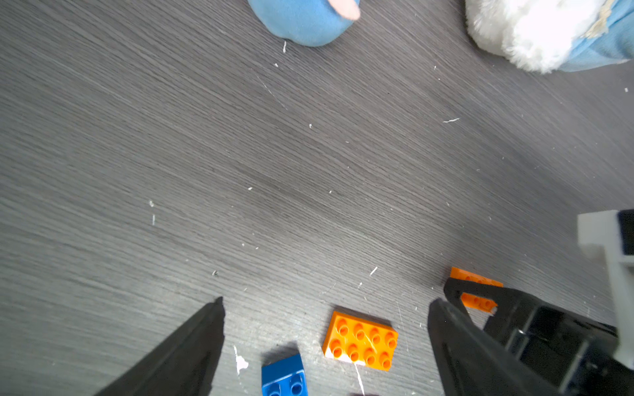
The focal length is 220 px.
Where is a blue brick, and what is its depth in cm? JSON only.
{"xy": [284, 375], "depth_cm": 16.2}
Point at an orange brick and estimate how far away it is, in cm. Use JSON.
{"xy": [361, 339], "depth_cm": 18.5}
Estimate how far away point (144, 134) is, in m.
0.16
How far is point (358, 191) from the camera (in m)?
0.21
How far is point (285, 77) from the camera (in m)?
0.19
